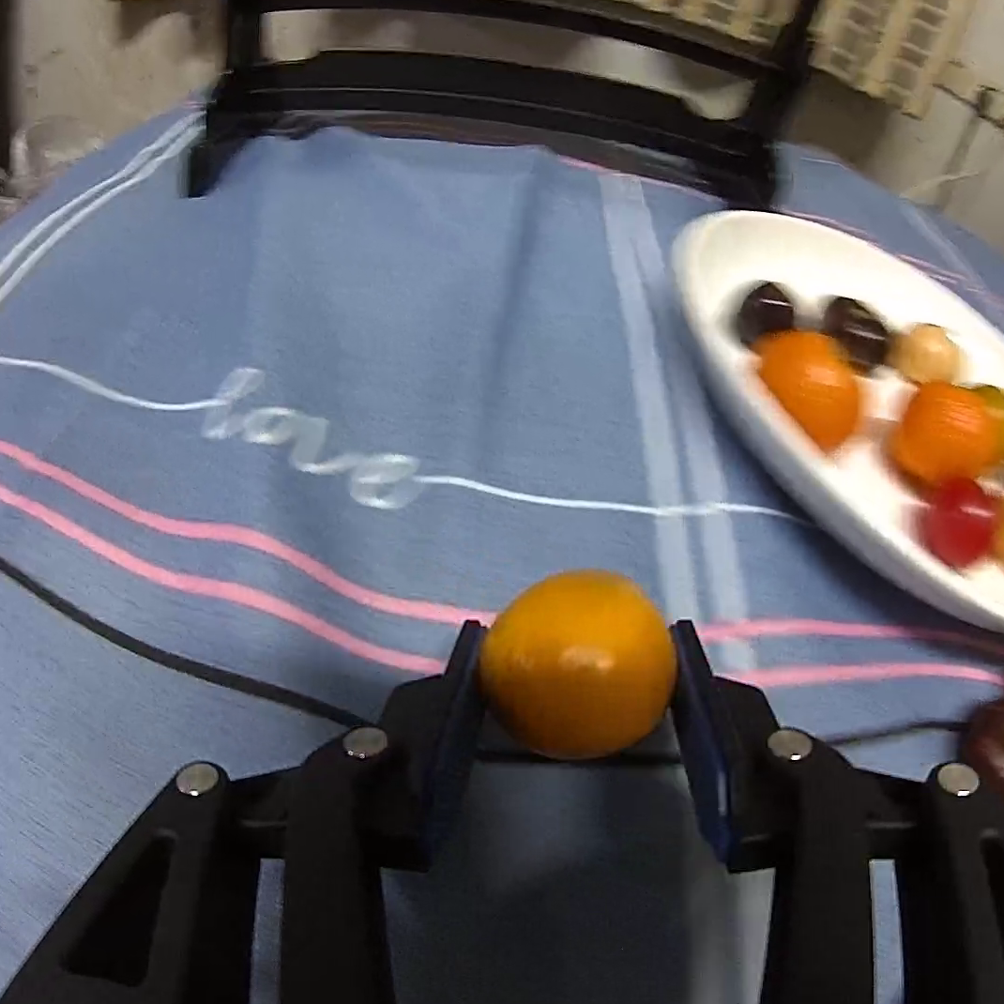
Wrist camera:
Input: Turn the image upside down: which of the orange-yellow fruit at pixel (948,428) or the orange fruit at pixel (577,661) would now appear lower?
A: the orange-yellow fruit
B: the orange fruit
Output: A: the orange-yellow fruit
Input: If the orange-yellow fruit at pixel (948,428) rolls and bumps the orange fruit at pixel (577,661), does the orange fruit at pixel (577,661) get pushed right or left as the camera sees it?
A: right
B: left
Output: B: left
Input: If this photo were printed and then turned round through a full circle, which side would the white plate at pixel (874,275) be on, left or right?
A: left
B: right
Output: B: right
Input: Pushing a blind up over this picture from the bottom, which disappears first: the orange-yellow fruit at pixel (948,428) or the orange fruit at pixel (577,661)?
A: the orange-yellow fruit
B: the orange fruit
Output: B: the orange fruit
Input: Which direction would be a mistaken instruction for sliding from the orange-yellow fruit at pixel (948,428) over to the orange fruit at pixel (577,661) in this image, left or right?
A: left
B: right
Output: B: right
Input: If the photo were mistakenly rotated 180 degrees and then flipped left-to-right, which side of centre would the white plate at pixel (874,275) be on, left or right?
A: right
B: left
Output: A: right
